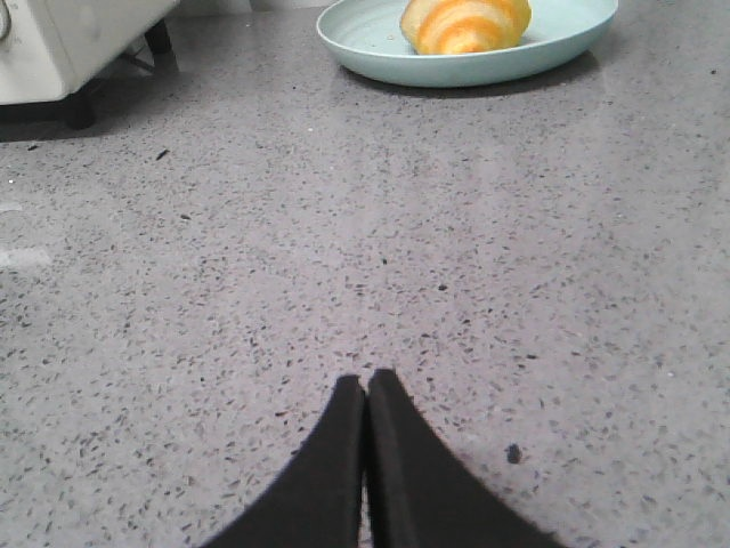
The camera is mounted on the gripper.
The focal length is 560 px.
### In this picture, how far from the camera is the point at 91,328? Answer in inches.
8.1

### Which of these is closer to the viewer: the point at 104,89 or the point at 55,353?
point at 55,353

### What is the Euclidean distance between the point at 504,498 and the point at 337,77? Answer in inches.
12.5

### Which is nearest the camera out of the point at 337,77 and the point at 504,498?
point at 504,498

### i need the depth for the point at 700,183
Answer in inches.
9.6

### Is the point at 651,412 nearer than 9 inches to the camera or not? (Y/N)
Y.

